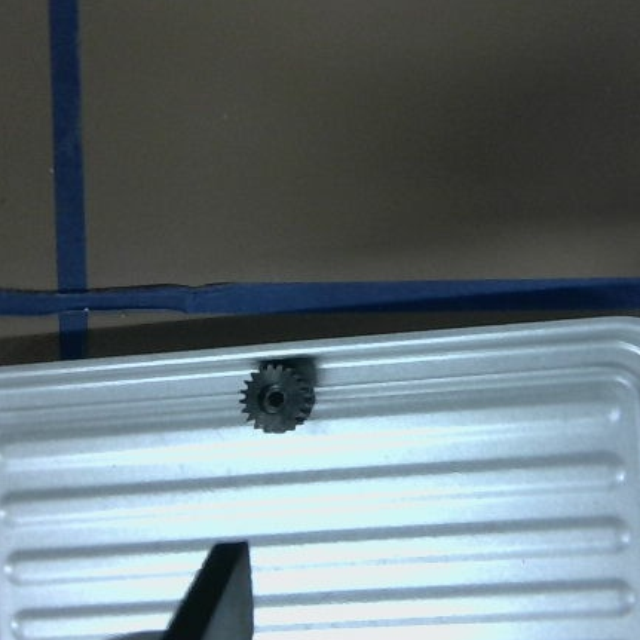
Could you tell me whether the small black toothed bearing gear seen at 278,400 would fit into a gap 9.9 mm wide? Nope
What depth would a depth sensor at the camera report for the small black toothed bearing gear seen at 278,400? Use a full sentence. The small black toothed bearing gear seen at 278,400 sits 219 mm from the camera.
